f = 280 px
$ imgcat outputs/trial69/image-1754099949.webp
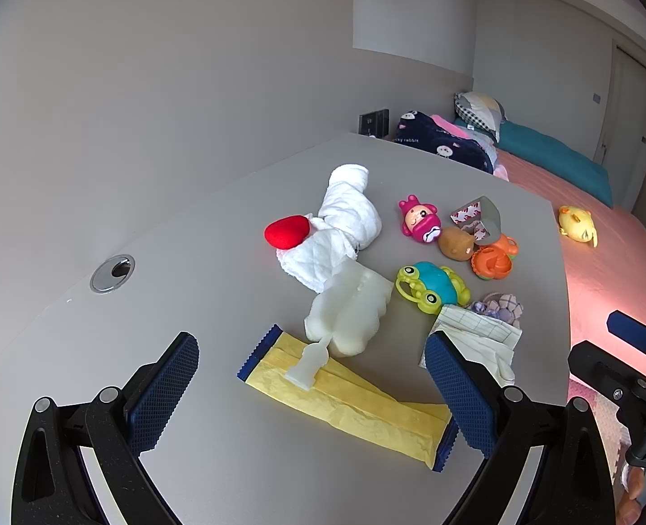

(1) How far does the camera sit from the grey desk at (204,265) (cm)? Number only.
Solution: 26.6
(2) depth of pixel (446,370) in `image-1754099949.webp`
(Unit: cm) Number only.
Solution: 8.8
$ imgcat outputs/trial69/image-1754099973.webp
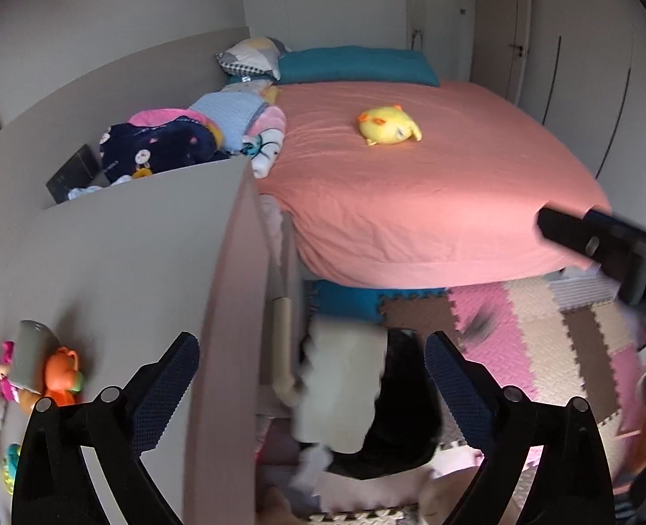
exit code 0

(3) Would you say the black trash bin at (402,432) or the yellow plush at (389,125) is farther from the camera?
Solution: yellow plush
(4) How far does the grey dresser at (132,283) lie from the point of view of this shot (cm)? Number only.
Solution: 21.1
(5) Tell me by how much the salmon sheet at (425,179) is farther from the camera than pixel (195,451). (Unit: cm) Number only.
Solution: 61.6
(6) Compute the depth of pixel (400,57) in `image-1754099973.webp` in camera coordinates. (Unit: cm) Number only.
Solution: 145.0
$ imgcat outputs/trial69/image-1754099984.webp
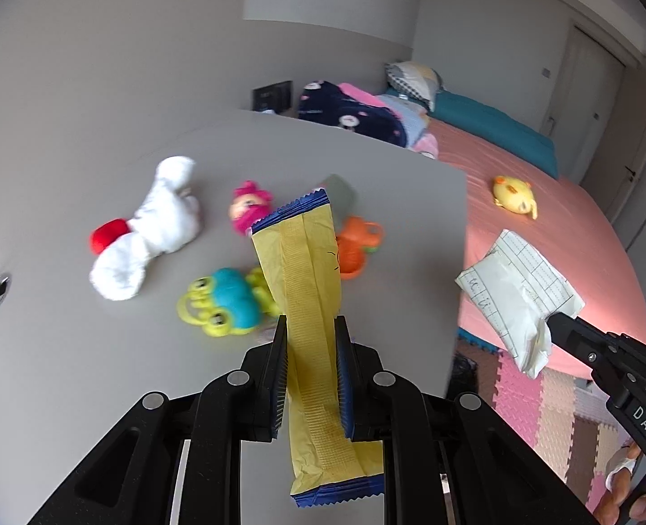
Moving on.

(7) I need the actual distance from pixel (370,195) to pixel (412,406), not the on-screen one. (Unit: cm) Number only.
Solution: 29.4
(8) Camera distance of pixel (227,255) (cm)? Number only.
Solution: 23.8
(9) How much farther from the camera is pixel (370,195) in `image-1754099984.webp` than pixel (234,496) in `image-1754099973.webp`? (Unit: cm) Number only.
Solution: 15.7
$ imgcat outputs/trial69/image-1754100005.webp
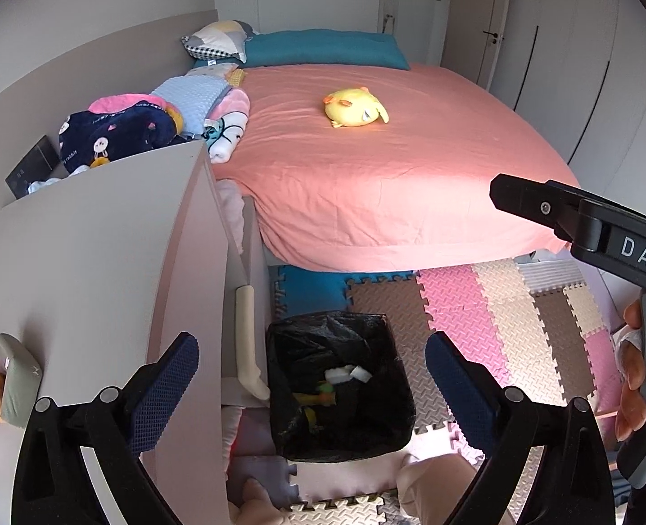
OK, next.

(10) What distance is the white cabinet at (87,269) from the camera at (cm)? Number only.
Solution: 17.7
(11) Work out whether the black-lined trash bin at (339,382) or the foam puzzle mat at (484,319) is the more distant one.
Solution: foam puzzle mat
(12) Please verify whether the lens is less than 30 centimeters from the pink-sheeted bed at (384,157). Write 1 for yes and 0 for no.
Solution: 0
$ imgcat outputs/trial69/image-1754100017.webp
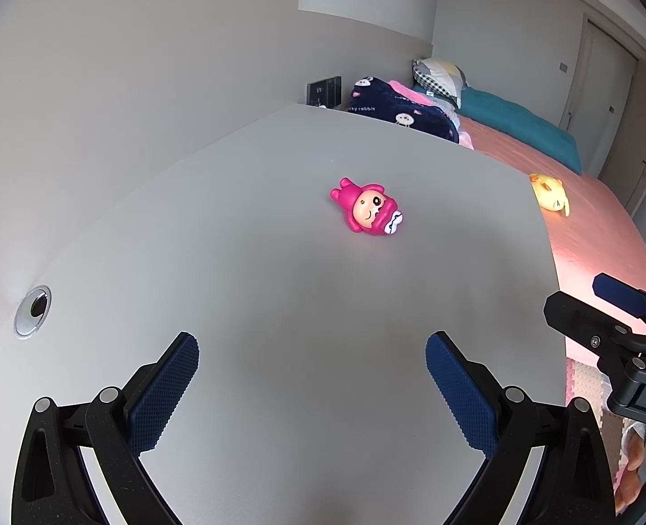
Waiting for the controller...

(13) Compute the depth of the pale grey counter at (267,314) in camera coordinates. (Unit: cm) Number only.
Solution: 18.6
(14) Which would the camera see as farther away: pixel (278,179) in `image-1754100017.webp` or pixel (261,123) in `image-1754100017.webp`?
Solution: pixel (261,123) in `image-1754100017.webp`
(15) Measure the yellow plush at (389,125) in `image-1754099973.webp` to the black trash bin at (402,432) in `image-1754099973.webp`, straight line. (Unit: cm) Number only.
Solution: 94.0
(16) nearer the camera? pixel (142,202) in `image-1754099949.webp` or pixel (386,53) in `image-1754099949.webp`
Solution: pixel (142,202) in `image-1754099949.webp`
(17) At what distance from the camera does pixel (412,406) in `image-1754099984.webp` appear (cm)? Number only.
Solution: 6.6
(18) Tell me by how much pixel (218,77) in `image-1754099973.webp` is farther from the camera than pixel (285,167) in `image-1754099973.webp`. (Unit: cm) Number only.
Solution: 51.0
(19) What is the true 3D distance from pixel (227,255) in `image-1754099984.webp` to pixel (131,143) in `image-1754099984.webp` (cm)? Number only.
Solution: 29.3
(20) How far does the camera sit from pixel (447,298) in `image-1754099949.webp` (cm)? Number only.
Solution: 21.0
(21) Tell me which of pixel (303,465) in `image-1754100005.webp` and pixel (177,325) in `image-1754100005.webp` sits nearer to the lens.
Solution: pixel (177,325) in `image-1754100005.webp`
